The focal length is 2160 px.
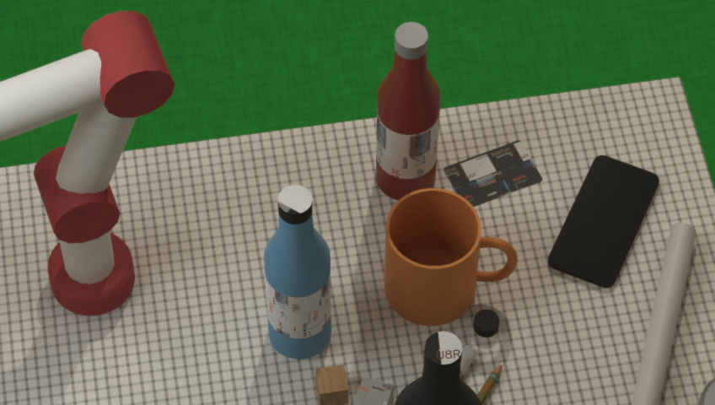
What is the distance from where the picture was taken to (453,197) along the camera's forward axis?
2028 mm

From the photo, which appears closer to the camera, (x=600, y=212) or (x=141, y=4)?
(x=600, y=212)

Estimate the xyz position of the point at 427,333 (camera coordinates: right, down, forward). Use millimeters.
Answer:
(67, 125, 2065)

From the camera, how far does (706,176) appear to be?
2.164 meters

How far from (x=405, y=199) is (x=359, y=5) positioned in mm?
1277

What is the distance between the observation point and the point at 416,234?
6.852 ft

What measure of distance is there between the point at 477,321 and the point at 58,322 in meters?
0.401

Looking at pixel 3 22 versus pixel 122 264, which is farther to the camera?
pixel 3 22

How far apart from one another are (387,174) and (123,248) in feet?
0.877

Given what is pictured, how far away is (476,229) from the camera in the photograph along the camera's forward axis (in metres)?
2.018

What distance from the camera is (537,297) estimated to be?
2.087m

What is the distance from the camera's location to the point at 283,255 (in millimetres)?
1917

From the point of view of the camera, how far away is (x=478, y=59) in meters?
3.210

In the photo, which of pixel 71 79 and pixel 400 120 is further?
pixel 400 120

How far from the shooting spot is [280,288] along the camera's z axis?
194.7 centimetres

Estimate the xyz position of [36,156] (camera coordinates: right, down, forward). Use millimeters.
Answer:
(-462, -66, 3112)

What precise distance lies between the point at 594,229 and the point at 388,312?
222 millimetres
